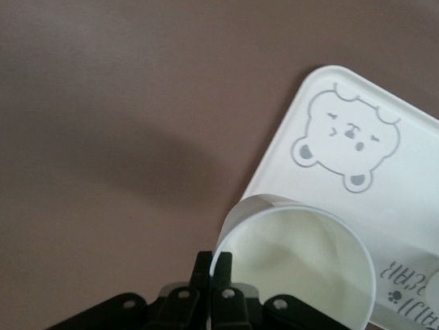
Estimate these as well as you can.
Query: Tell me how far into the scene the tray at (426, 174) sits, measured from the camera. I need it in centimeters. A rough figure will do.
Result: 32cm
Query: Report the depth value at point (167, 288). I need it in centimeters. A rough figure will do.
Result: 13cm
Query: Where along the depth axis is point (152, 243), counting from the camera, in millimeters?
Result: 338mm
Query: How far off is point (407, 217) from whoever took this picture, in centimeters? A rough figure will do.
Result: 33cm
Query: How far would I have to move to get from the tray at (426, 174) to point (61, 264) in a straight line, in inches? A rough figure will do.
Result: 16in
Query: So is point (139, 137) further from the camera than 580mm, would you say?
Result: no
